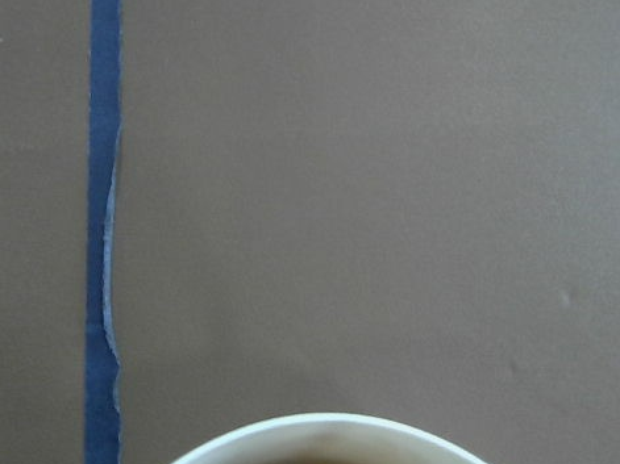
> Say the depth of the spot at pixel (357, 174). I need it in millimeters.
Somewhere near 199 millimeters.
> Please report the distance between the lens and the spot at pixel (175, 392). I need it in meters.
I'd say 0.177 meters.
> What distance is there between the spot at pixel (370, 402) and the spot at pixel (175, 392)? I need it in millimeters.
I'd say 57 millimeters.
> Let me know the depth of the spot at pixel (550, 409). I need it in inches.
That's 7.5 inches.
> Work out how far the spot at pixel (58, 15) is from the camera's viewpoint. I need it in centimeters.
Depth: 19.8 centimeters.
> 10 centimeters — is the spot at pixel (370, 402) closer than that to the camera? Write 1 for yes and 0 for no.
0
